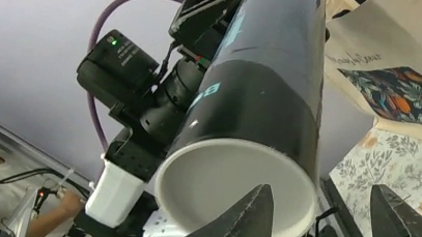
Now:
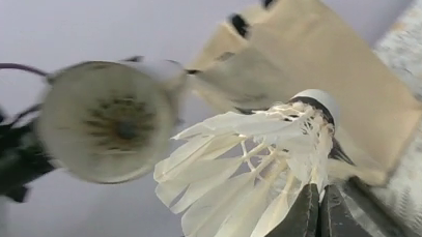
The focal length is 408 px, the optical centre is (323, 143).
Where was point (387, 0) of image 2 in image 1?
out of view
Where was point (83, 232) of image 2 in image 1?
hidden
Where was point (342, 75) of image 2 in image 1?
out of view
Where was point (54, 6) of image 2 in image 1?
out of view
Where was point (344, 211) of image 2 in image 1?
on the gripper
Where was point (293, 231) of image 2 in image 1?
on the gripper
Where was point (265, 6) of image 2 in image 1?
out of view
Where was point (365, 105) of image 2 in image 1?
out of view
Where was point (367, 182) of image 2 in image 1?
out of view
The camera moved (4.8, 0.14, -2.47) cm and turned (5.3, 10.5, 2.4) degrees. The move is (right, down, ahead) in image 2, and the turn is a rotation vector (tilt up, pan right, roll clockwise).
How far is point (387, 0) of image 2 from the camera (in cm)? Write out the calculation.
Same point in image 1: out of view, so can't triangulate
Depth ~ 91.6 cm
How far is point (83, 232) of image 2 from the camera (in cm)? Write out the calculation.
Same point in image 1: hidden, so can't triangulate
Depth ~ 78.8 cm
